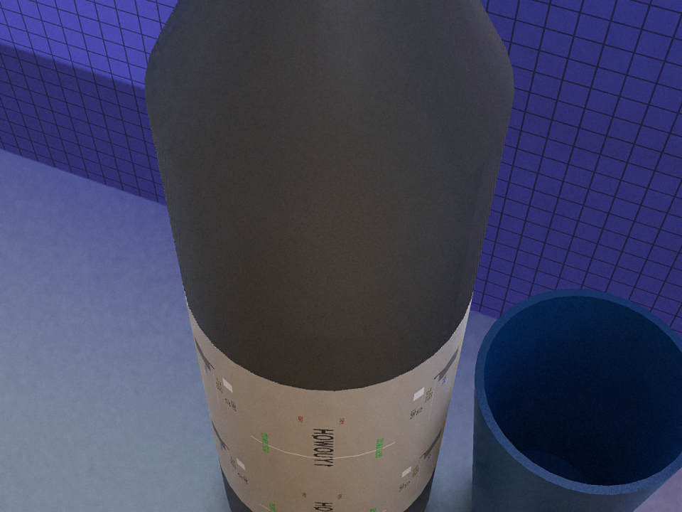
At what distance from the camera does pixel (508,359) appear? I need it in centimetres. Approximately 37.7 centimetres
Which has the lower depth value, pixel (133,299) or pixel (591,382)? Pixel (591,382)
How far from the camera would you say pixel (430,473) is? I need it in centimetres. Approximately 38.4 centimetres
So how far away from us is pixel (426,342) in this picture? I need it in centimetres. Approximately 27.9 centimetres
What's the spatial distance between pixel (591,382) and pixel (508,359)? I need it in centimetres. Approximately 4.1 centimetres
What's the range from the camera to pixel (99,167)? I need it in centimetres. Approximately 77.1 centimetres
